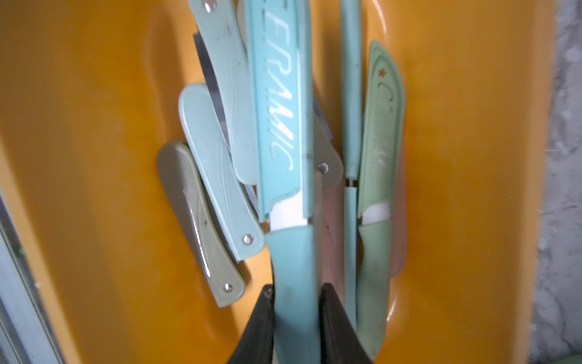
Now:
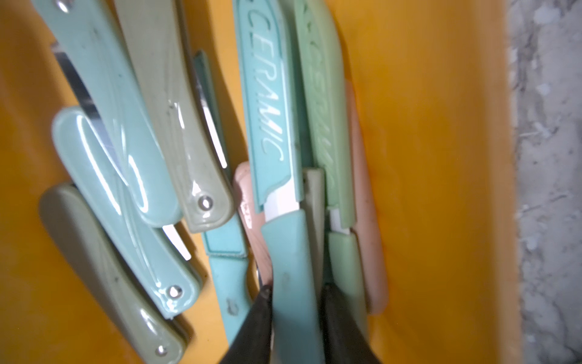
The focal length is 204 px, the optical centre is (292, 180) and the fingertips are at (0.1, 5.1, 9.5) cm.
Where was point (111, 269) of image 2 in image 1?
[202, 214]
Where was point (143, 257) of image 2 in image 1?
[229, 207]
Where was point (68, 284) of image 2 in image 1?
[170, 222]
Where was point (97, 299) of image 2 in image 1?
[186, 237]
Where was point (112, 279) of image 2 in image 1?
[202, 222]
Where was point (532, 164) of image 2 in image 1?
[551, 176]
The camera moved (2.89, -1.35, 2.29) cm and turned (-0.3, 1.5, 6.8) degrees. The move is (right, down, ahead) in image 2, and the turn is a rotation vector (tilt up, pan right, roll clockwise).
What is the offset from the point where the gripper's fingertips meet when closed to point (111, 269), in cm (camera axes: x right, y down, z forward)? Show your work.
Same point in image 1: (202, 214)
Lens distortion: small
Corrected for the turn = (202, 214) rotated by (0.3, -1.5, -6.8) degrees = (200, 224)
Shift in x = 200 - 111 = 89 px
Pixels from centre = 200 - 292 = -92 px
Depth = (focal length × move right - pixels from centre × move ahead) / shift = (204 × 2.89 - (-92) × 2.29) / 89 = (589.56 - (-210.68)) / 89 = 800.24 / 89 = 9.0 cm
Right of the camera ≈ -8.0 cm
Down from the camera ≈ 3.7 cm
Offset = (right, down, depth) - fingertips = (-8.0, 3.7, 9.0) - (0.1, 5.1, 9.5) = (-8.1, -1.4, -0.5) cm
Between the fingers? no
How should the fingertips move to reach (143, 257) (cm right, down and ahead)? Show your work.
Same point in image 1: (229, 207)
Lens distortion: small
Corrected for the turn = (229, 207) rotated by (0.3, -1.5, -6.8) degrees = (227, 214)
Shift in x = 227 - 143 = 84 px
Pixels from centre = 227 - 292 = -65 px
Depth = (focal length × move right - pixels from centre × move ahead) / shift = (204 × 2.89 - (-65) × 2.29) / 84 = (589.56 - (-148.85)) / 84 = 738.41 / 84 = 8.8 cm
Right of the camera ≈ -6.4 cm
Down from the camera ≈ 3.1 cm
Offset = (right, down, depth) - fingertips = (-6.4, 3.1, 8.8) - (0.1, 5.1, 9.5) = (-6.5, -2.0, -0.7) cm
Between the fingers? no
